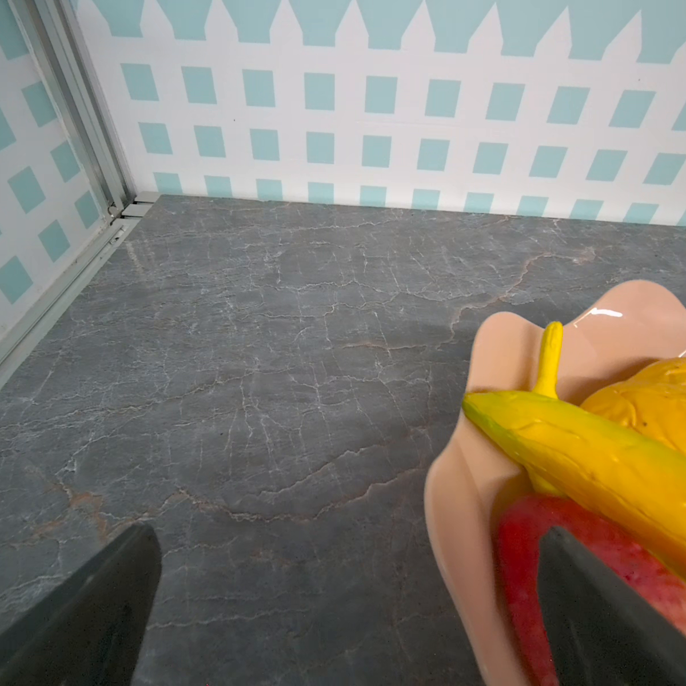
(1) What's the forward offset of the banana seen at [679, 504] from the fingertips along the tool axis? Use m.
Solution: 0.022 meters or so.
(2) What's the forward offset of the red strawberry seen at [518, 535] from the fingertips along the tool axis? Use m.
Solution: 0.034 meters or so.
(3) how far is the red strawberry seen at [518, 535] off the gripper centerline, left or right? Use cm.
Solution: Roughly 6.6 centimeters right for the red strawberry seen at [518, 535].
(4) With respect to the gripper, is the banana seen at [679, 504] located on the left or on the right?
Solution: That's right.
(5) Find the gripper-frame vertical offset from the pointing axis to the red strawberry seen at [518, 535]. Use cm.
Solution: The TCP, moving up or down in the end effector's frame to center on the red strawberry seen at [518, 535], needs to go 4.0 centimeters down.
